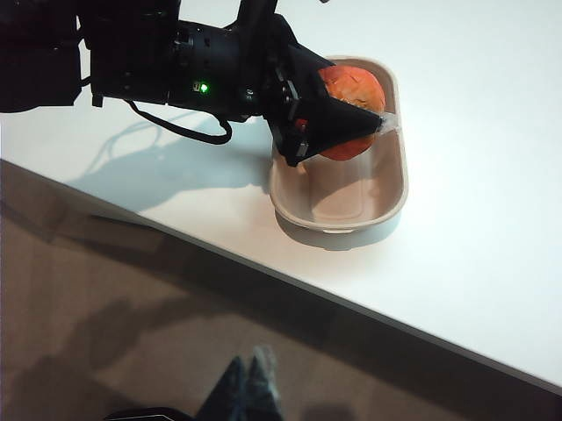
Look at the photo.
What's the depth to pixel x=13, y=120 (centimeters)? 46.1 cm
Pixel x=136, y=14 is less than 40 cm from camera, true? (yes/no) yes
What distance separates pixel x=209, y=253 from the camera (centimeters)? 112.5 cm
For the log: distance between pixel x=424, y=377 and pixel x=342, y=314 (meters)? 0.242 m
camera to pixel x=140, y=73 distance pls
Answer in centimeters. 24.4 cm
